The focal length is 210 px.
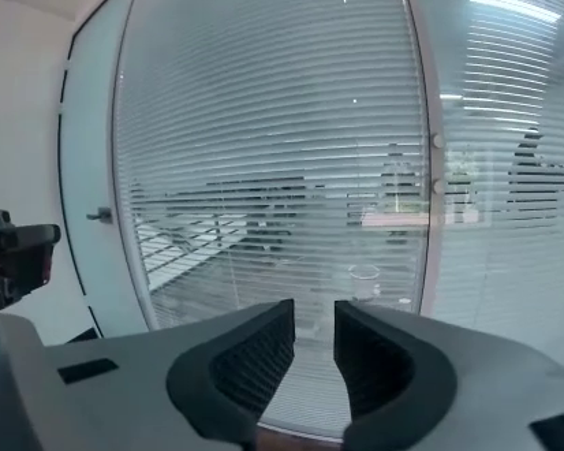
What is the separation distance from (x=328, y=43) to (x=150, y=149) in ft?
2.016

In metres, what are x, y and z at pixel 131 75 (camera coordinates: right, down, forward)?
(-0.596, -0.540, 0.583)

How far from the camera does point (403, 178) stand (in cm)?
36.4

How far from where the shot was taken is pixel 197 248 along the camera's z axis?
608 millimetres

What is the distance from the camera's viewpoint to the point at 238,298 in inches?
23.54

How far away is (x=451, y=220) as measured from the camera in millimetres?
338

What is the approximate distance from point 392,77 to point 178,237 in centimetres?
71.9

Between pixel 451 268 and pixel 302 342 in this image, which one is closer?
pixel 451 268

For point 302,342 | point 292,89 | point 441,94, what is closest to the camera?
point 441,94

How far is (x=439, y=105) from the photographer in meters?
0.296

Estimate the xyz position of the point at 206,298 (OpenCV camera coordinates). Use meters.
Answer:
(-0.242, 0.236, 0.649)

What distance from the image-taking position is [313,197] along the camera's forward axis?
0.445m

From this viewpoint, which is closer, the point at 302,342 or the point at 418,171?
the point at 418,171

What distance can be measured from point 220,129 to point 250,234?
11.11 inches

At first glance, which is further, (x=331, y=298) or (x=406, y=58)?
(x=331, y=298)

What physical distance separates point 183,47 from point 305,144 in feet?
1.713

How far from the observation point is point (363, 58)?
327mm

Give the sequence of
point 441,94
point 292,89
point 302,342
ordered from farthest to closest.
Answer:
point 302,342, point 292,89, point 441,94

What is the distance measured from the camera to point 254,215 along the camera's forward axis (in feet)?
1.674

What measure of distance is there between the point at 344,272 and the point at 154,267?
0.665 metres

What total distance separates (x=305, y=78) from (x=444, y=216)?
423 millimetres

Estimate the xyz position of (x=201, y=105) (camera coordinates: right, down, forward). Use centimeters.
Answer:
(-23.0, -32.0, 49.8)

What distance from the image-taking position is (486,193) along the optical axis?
0.983 feet
